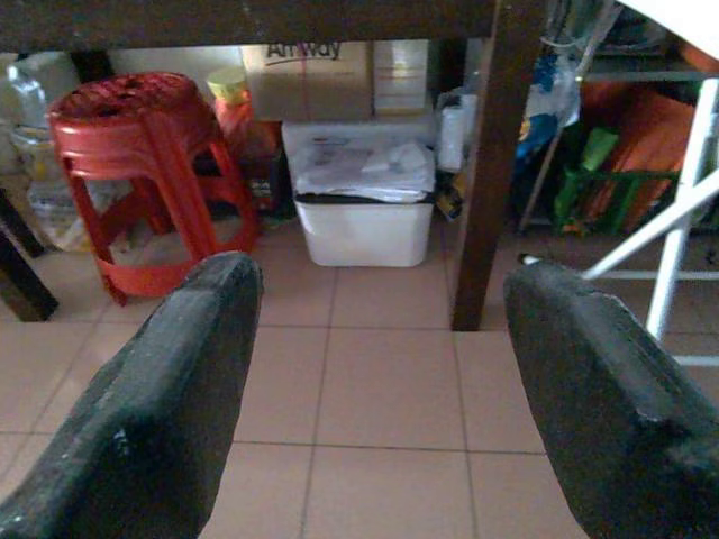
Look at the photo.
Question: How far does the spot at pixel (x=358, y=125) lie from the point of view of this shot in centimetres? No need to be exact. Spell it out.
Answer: one hundred ten centimetres

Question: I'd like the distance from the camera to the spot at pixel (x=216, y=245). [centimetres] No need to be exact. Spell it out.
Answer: ninety-eight centimetres

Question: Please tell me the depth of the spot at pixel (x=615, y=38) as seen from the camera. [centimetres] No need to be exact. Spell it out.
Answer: ninety-five centimetres

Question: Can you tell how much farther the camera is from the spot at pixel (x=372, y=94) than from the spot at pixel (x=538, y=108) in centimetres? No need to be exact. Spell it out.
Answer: twenty-four centimetres

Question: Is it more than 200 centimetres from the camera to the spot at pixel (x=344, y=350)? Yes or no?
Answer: no

